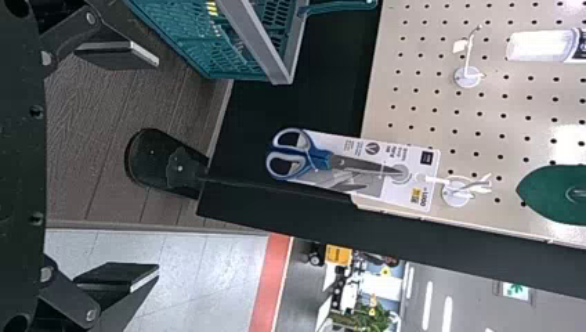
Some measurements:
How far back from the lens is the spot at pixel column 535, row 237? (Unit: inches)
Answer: around 14.4 inches
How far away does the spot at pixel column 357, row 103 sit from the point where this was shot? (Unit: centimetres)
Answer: around 49.3 centimetres
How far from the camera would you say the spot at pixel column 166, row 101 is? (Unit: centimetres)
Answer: around 42.6 centimetres
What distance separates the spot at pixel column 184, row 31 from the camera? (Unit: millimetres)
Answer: around 399 millimetres
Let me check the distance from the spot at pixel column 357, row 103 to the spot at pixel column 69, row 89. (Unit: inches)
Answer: around 15.0 inches
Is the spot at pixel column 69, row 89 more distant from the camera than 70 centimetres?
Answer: no
